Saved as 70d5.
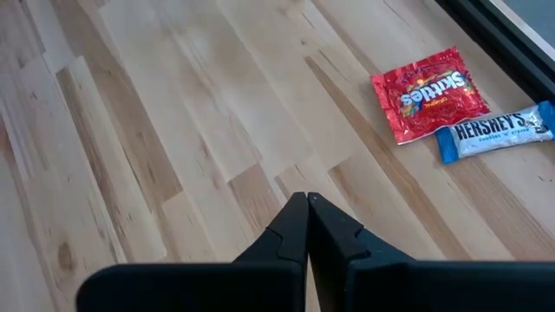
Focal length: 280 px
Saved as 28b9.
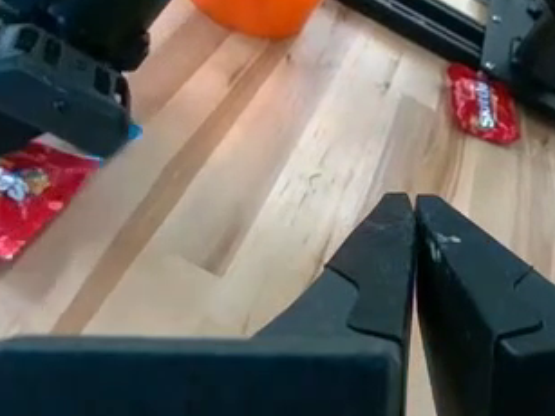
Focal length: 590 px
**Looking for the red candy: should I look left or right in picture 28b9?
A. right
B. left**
A.

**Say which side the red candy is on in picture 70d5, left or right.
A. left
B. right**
B.

